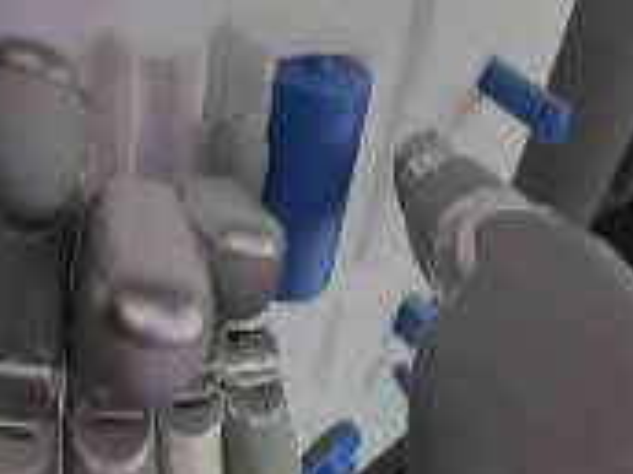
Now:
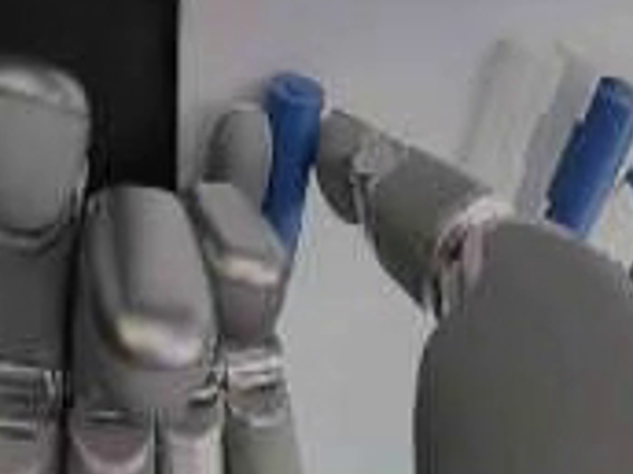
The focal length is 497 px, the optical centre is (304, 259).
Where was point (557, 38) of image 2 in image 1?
[224, 15]
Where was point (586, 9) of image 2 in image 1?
out of view
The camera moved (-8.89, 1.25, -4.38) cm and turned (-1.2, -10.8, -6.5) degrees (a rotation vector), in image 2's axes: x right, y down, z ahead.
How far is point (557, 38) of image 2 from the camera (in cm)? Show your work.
Match in image 1: (224, 15)
Lens distortion: too large to triangulate
Estimated depth ≈ 17.0 cm
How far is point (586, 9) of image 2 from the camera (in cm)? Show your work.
Match in image 1: out of view, so can't triangulate
Estimated depth ≈ 16.9 cm
